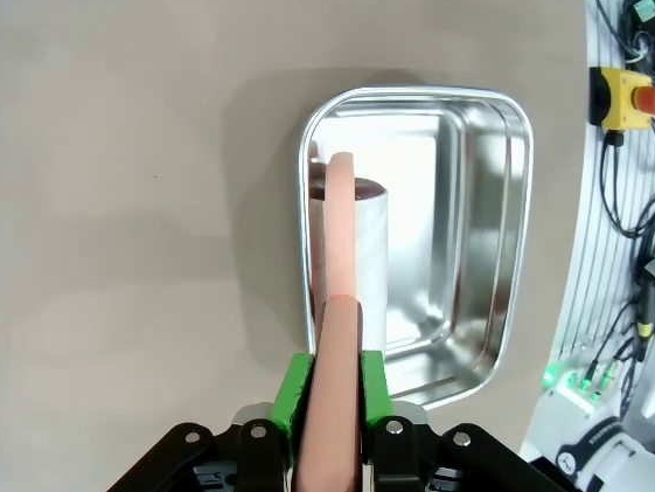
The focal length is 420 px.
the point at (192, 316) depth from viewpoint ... 24 cm
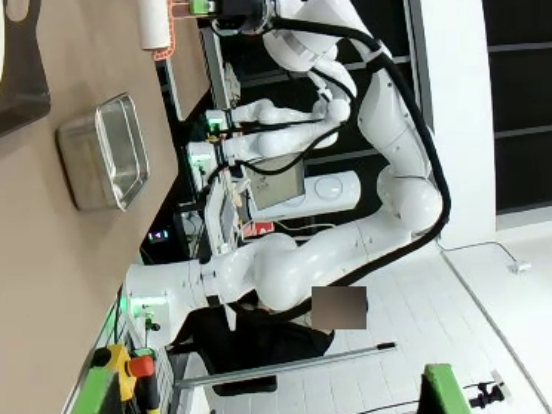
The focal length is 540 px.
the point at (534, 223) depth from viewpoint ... 504 cm
